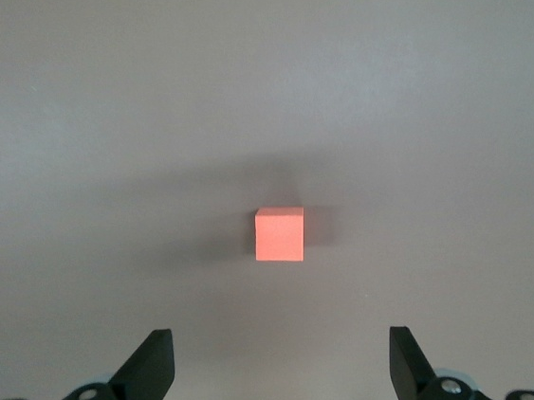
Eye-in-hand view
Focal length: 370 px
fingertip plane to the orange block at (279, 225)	31 cm
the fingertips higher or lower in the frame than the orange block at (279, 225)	Lower
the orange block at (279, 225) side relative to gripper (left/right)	Left
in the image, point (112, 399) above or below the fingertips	Below
